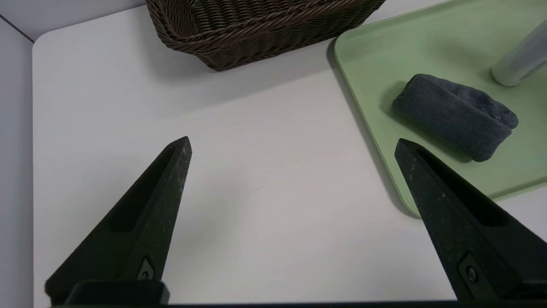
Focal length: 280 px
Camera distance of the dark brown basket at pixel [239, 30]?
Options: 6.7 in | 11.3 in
11.3 in
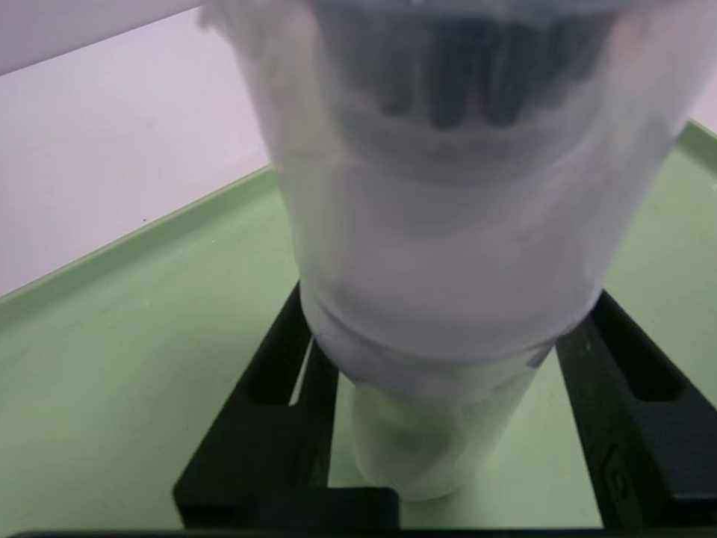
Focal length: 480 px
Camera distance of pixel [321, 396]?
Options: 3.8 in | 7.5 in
3.8 in
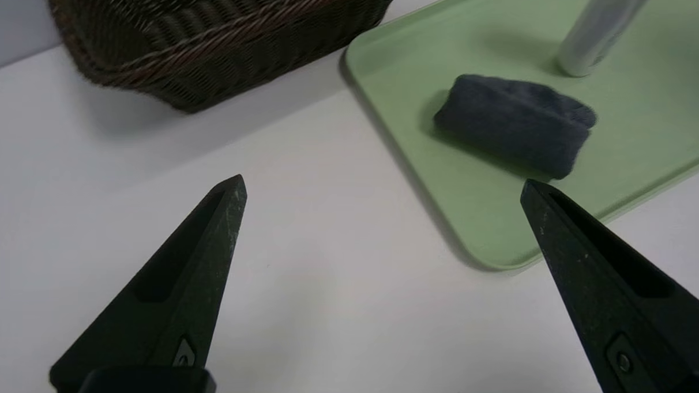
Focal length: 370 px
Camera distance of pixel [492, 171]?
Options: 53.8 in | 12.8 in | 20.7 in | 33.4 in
12.8 in
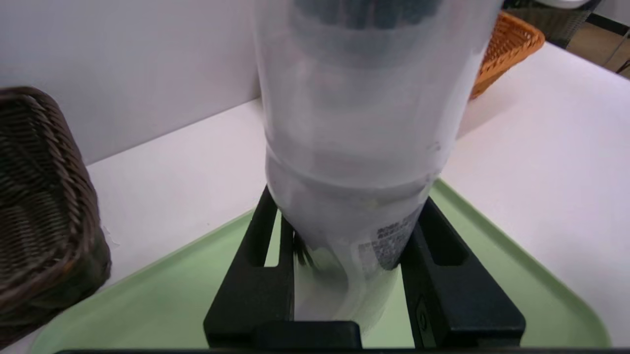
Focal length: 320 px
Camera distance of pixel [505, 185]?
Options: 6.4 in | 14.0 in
14.0 in
